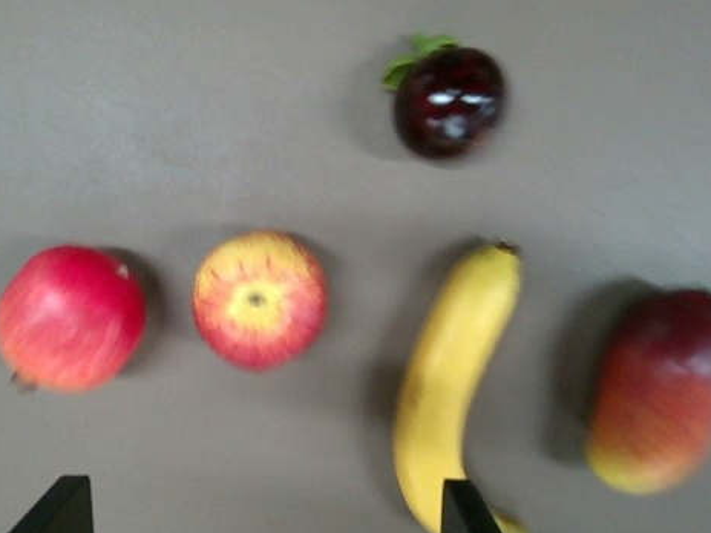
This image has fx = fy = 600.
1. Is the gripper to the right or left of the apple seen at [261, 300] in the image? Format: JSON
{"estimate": "right"}
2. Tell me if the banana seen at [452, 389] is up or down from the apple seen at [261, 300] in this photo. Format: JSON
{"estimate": "down"}
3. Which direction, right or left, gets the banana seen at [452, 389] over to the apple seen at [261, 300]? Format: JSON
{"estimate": "left"}
